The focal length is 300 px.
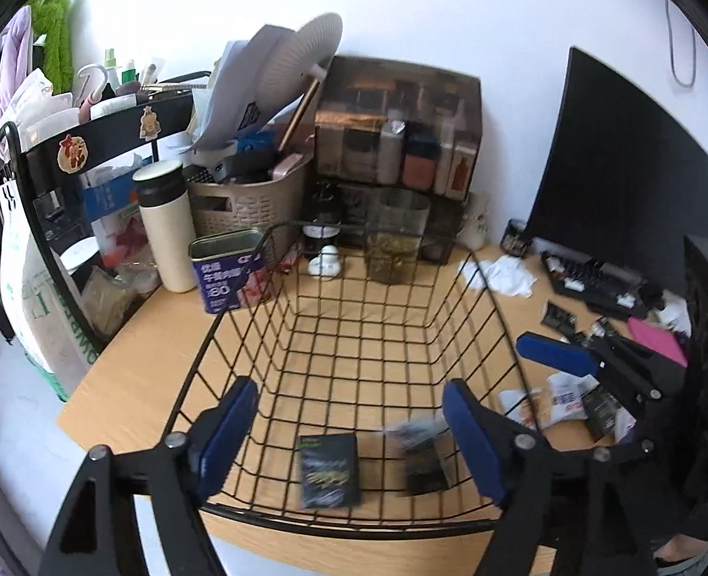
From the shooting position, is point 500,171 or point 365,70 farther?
point 500,171

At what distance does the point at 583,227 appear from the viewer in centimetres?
36.4

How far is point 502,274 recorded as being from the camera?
0.43 m

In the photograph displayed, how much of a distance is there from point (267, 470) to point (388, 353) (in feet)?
0.59

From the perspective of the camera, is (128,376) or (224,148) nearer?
(128,376)

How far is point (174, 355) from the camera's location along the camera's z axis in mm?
284

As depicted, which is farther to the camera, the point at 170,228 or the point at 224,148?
the point at 224,148

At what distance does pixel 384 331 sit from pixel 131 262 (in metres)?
0.44

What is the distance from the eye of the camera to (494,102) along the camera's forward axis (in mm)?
414

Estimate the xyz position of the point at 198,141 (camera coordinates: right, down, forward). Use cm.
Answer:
(-17.6, -16.9, 27.1)

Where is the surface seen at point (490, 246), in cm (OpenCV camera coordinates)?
(28.3, -8.9, 56.0)

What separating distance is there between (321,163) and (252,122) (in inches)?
5.21

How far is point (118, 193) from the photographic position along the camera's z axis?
15.92 inches

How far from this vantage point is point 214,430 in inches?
2.85

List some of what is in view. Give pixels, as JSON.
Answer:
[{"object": "wire basket", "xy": [237, 306]}]

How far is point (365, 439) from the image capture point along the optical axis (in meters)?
0.24

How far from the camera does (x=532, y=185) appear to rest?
487 millimetres

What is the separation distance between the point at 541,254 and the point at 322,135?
0.47 metres
